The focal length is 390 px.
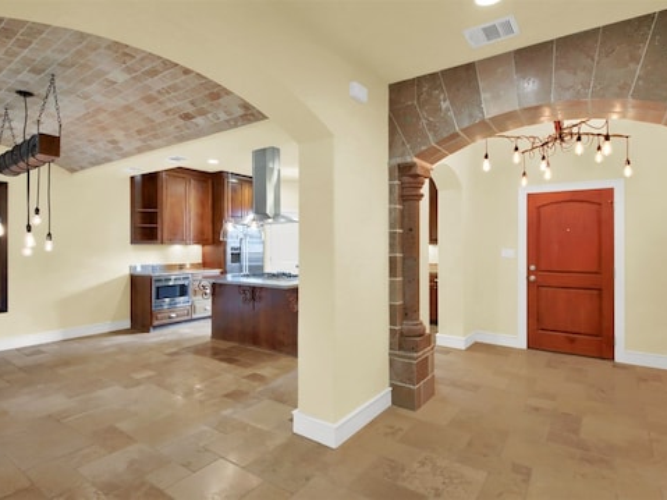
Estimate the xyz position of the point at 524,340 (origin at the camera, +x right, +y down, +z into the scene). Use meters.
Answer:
(2.52, 1.19, 5.25)

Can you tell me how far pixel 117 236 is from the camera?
258 inches

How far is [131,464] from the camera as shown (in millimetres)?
2478

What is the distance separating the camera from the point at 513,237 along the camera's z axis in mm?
5344

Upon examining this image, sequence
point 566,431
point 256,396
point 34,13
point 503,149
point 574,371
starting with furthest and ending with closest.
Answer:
point 503,149
point 574,371
point 256,396
point 566,431
point 34,13

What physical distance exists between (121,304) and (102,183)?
2024 millimetres

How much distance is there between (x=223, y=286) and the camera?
5.71 metres

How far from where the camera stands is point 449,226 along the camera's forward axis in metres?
5.33

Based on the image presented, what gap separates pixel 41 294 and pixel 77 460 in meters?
4.11

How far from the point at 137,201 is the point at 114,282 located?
4.63ft

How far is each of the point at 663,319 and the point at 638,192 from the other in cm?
144

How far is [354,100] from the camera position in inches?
116

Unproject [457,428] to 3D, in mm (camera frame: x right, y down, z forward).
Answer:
(930, 1337, 2975)

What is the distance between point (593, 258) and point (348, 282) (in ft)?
11.8

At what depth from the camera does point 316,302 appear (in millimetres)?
2817

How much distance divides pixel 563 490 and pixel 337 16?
120 inches

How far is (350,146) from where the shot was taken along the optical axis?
2897 millimetres

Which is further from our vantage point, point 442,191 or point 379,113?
point 442,191

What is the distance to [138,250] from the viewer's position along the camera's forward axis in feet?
22.5

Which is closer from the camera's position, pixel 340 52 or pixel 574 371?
pixel 340 52

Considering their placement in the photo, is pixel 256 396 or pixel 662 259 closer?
pixel 256 396

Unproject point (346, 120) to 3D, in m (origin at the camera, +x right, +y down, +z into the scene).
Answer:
(0.09, -0.94, 2.85)

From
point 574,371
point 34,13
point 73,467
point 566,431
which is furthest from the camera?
point 574,371
